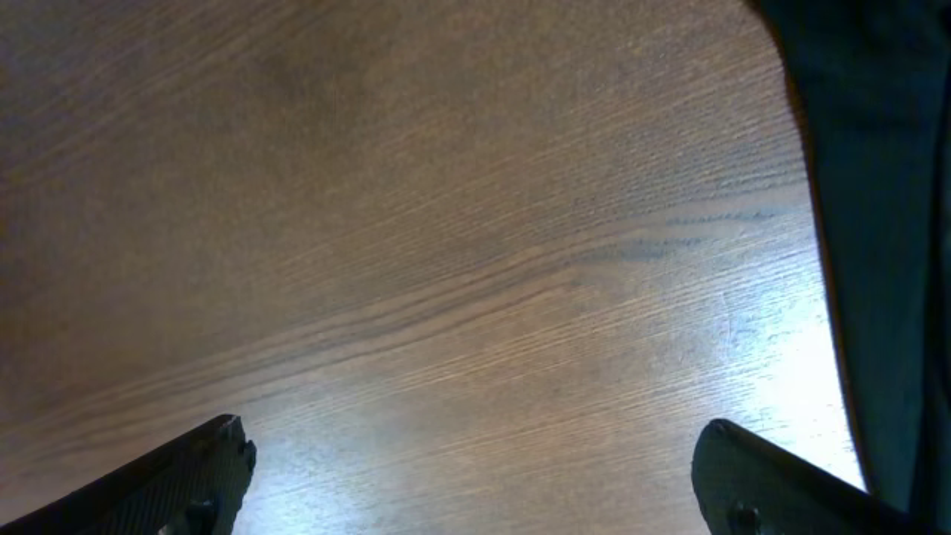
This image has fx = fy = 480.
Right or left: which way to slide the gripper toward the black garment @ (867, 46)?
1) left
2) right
2)

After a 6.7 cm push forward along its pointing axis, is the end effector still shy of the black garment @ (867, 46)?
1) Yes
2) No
1)

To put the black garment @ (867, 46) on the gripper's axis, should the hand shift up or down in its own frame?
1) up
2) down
1)

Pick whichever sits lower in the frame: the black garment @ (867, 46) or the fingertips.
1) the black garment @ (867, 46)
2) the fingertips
2)

